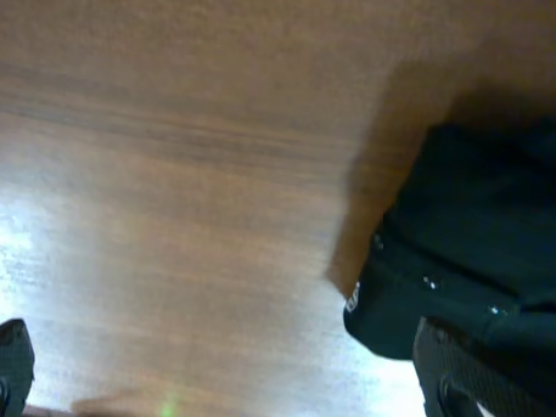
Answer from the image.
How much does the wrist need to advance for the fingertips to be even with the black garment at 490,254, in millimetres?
122 millimetres
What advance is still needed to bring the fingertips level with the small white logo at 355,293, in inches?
6.3 inches
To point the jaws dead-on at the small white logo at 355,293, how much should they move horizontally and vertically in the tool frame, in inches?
right 3.8 inches, then down 4.6 inches
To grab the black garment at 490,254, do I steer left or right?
right
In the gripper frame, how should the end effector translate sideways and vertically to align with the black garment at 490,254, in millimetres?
right 156 millimetres, then down 58 millimetres
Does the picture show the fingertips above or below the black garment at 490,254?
below
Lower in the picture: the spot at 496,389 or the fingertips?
the spot at 496,389
